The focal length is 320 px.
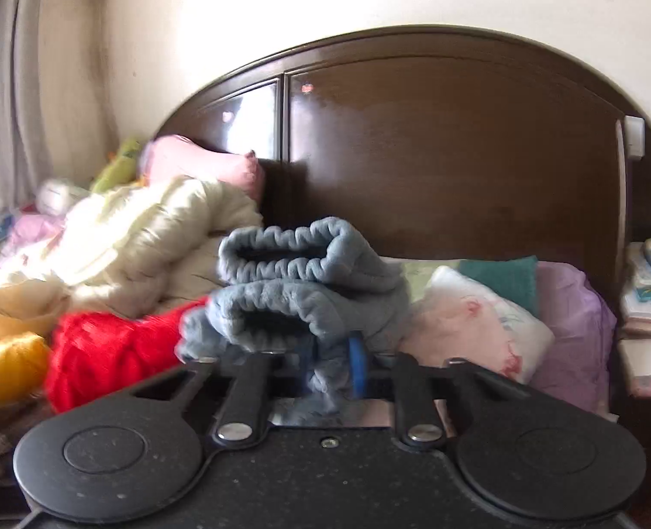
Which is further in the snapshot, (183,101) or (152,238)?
(183,101)

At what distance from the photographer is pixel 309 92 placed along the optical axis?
0.656m

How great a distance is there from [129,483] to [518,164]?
635 millimetres

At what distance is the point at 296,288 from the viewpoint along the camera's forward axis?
0.137 meters

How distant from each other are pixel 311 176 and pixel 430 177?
0.272 m

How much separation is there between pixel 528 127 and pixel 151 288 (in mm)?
715

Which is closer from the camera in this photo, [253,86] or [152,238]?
[152,238]

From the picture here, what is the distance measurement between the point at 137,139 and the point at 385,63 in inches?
45.52

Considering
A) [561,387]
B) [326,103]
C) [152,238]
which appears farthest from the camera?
[326,103]

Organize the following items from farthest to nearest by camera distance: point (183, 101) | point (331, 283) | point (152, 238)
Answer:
1. point (183, 101)
2. point (152, 238)
3. point (331, 283)

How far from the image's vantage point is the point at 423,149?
1.889ft

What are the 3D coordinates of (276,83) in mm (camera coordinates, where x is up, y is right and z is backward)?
(444, -122, -697)

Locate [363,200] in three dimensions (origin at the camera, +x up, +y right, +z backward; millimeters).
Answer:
(138, 81, -676)

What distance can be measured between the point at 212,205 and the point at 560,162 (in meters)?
0.638

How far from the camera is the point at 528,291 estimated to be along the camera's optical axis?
36.8 centimetres

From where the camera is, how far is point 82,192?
1004 millimetres

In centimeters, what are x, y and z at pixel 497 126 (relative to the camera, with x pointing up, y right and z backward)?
(25.4, 31.3, -48.9)

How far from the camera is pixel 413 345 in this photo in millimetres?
208

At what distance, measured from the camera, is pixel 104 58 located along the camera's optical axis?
43.94 inches

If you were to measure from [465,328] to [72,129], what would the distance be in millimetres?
1780

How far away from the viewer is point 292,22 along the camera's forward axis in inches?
26.28

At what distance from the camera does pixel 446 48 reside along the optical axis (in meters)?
0.485
